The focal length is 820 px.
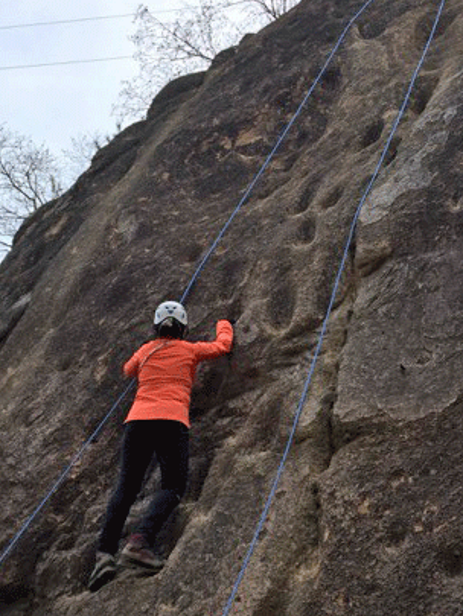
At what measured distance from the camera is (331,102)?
8.39 m

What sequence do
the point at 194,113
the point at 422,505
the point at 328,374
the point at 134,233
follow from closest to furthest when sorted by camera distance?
the point at 422,505 < the point at 328,374 < the point at 134,233 < the point at 194,113

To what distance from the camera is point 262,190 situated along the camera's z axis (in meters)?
7.81

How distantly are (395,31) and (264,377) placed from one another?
4.76 m

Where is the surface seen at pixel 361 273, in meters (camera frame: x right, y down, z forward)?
(0.93, -0.25, 5.82)

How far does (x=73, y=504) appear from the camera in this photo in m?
6.04

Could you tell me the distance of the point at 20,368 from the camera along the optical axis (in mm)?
7618

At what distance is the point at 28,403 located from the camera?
706 cm

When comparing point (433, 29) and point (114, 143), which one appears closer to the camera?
point (433, 29)

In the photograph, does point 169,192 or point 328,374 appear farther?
point 169,192

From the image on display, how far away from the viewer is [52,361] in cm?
735

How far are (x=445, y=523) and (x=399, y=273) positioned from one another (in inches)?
78.2

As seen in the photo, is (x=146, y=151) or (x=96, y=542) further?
(x=146, y=151)

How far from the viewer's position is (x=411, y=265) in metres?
5.51

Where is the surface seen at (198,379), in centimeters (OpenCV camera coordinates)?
(-25, 55, 623)

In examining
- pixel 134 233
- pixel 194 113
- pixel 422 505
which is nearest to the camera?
pixel 422 505

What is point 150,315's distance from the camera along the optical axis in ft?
23.4

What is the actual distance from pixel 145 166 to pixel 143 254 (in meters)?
1.70

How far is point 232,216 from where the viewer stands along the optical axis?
25.0 feet

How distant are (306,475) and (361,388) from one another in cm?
63

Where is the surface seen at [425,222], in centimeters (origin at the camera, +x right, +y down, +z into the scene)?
(135, -59, 569)

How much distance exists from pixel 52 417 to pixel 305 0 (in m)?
6.35

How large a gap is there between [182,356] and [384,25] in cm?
501
